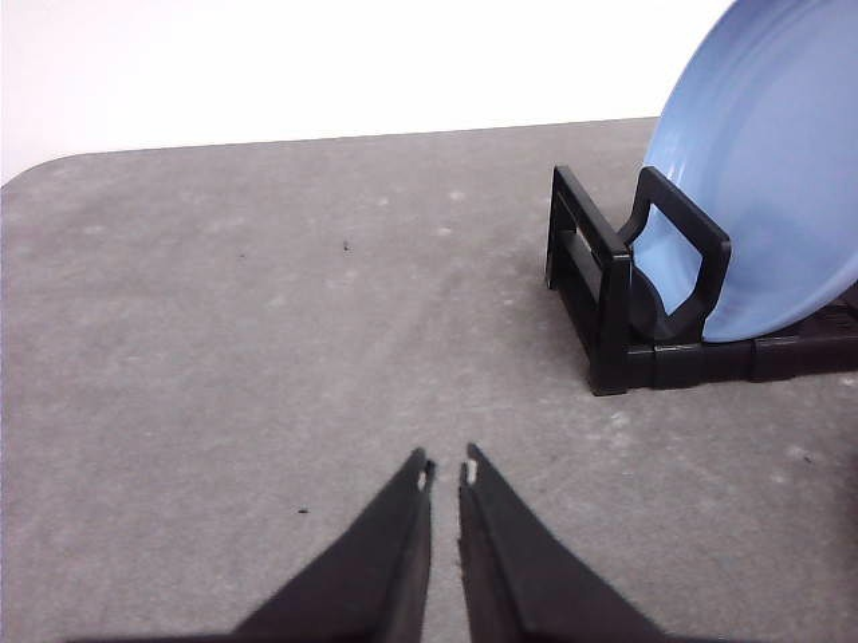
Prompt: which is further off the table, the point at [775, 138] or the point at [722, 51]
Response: The point at [722, 51]

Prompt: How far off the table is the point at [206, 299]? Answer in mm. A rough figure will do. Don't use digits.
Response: Zero millimetres

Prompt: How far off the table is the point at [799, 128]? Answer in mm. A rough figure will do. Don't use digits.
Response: One hundred nine millimetres

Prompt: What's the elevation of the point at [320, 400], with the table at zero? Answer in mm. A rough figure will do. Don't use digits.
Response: Zero millimetres

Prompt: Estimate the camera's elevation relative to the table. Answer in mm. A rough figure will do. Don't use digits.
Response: Two hundred five millimetres

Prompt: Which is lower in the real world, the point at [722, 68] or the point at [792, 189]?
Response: The point at [792, 189]

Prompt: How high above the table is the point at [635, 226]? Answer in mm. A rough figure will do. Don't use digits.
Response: Forty-three millimetres

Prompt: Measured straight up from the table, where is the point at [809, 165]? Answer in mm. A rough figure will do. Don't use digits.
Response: Ninety-seven millimetres

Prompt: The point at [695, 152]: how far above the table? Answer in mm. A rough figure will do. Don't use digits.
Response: Seventy-six millimetres

